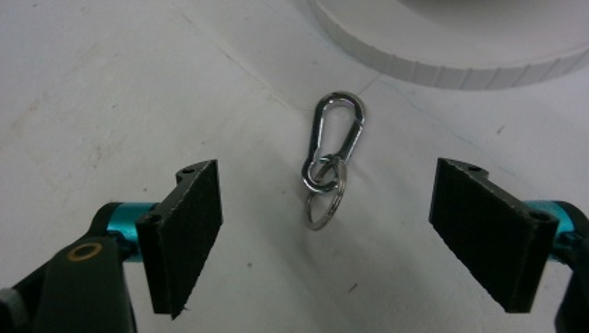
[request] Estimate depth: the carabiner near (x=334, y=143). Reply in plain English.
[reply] The estimated depth of the carabiner near (x=334, y=143) from the camera is 139 millimeters.
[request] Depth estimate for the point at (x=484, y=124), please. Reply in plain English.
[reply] The point at (x=484, y=124) lies at roughly 126 millimeters from the camera.
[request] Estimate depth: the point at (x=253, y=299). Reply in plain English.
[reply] The distance from the camera to the point at (x=253, y=299) is 128 millimeters.
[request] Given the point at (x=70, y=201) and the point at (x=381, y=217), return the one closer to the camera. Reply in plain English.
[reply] When the point at (x=70, y=201) and the point at (x=381, y=217) are compared by distance to the camera, the closer is the point at (x=381, y=217).
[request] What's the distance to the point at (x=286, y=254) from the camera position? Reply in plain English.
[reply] Relative to the camera, the point at (x=286, y=254) sits at a depth of 130 millimeters.
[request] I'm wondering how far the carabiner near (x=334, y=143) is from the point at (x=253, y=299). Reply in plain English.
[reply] The actual distance between the point at (x=253, y=299) and the carabiner near (x=334, y=143) is close to 77 millimeters.
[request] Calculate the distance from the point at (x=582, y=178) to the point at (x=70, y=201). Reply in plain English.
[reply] Taking depth into account, the point at (x=582, y=178) and the point at (x=70, y=201) are 237 millimeters apart.
